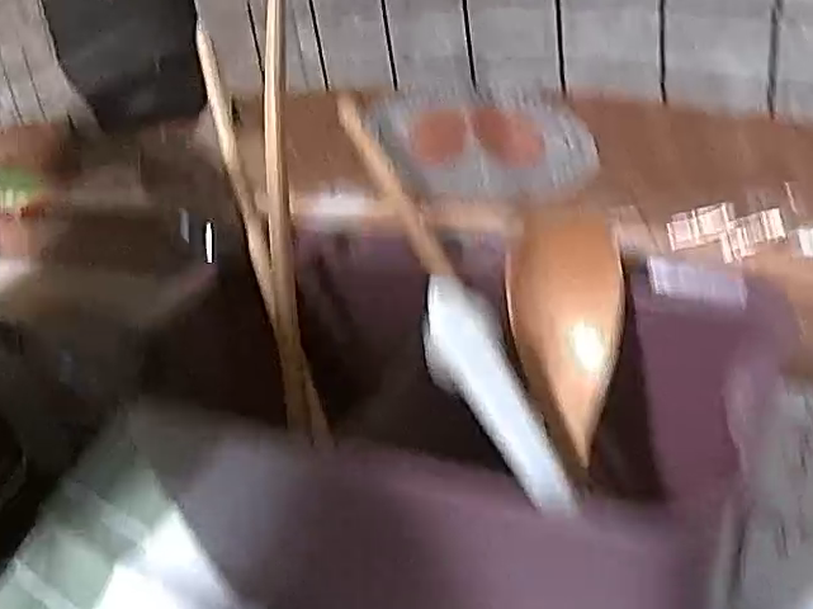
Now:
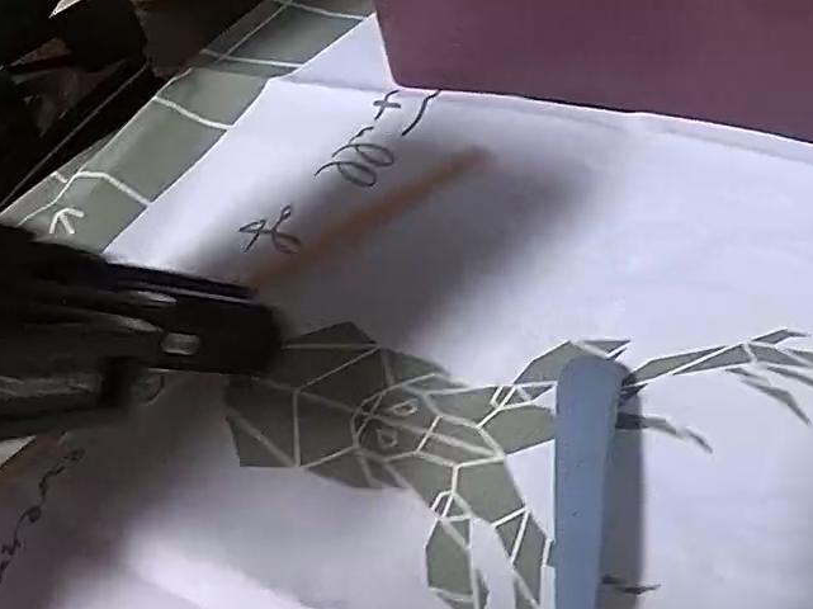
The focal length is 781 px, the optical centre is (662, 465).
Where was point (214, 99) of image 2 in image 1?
[72, 579]
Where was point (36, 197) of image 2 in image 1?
out of view
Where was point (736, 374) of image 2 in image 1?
out of view
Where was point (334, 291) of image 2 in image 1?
out of view
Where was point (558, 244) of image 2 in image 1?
out of view
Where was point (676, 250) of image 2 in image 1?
out of view
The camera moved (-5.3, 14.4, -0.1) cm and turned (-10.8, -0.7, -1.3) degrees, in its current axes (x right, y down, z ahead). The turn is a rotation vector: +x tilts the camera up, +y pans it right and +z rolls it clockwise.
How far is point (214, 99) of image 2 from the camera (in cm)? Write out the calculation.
In image 1: (72, 579)
Lens distortion: too large to triangulate
Estimated depth ≈ 25.4 cm
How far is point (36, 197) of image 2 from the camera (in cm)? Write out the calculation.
In image 1: out of view, so can't triangulate
Estimated depth ≈ 21.9 cm
